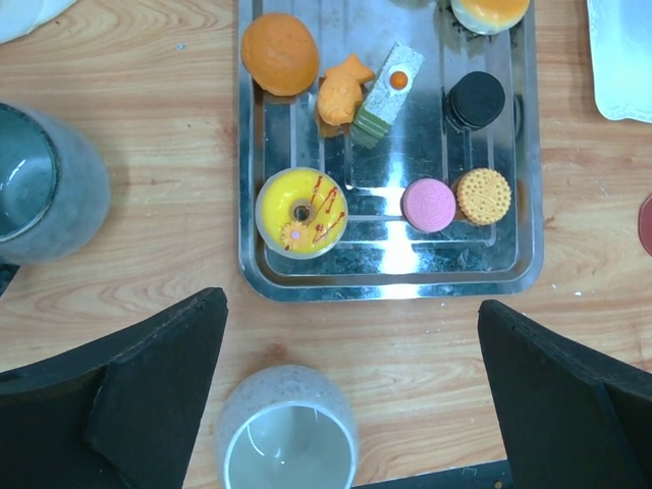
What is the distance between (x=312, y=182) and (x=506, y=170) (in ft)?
0.60

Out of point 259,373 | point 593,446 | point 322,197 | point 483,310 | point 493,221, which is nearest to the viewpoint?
point 593,446

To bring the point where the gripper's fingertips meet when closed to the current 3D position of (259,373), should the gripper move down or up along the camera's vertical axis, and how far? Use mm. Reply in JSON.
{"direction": "down", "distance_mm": 68}

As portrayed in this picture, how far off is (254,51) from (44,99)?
0.516 feet

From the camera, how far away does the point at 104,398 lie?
0.263ft

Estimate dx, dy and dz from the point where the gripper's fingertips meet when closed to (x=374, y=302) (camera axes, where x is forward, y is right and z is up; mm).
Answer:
(211, 32, -27)

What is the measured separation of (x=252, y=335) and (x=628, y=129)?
399 millimetres

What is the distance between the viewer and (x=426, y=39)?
1.245 feet

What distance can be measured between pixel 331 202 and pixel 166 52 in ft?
0.57

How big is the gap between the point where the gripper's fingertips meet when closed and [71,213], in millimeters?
200

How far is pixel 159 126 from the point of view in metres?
0.34

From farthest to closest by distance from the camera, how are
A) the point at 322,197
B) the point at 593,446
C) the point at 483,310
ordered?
the point at 322,197, the point at 483,310, the point at 593,446

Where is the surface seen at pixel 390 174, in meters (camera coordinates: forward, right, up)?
(0.368, 0.055, 0.059)

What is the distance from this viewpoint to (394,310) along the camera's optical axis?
1.189 ft

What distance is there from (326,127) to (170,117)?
121mm

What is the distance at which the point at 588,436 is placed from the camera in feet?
0.25

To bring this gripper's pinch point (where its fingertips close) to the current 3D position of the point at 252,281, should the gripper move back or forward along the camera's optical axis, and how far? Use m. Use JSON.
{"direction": "forward", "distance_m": 0.189}

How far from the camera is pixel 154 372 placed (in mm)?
99

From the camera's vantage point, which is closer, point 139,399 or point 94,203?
point 139,399

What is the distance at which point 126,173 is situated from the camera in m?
0.34

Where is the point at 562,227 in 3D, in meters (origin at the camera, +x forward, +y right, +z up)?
(0.390, 0.218, 0.015)

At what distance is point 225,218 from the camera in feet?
1.14

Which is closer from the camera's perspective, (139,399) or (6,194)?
(139,399)

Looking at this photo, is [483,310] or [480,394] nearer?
[483,310]

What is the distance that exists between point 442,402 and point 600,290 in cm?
18.4

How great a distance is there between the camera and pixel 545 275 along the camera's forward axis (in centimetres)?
38.4

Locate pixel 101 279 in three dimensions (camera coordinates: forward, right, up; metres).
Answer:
(0.332, -0.164, -0.026)
